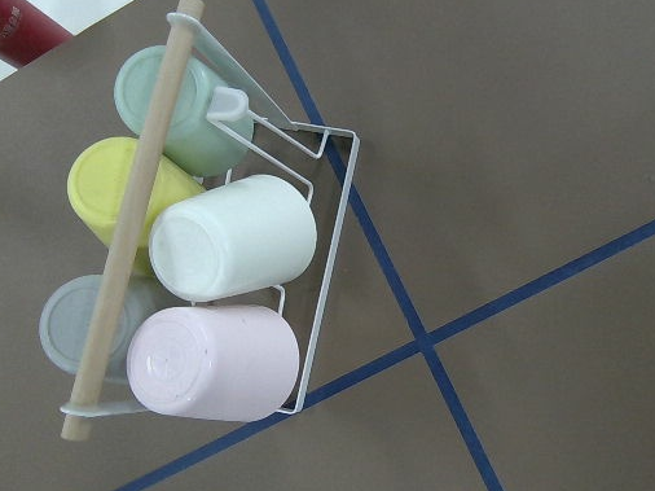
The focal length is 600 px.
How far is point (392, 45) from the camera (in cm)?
50.3
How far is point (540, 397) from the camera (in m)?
0.438
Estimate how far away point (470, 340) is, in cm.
45.4
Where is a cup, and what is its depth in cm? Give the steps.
Position in the image: (240, 239)
Edges: (152, 260), (312, 217)
Size in pixels = sqrt((312 - 152)^2 + (260 - 217)^2) = 166 px
Actual size ≈ 10.0 cm
Depth = focal length * actual size / size in pixels = 600 * 10.0 / 166 = 36.1 cm
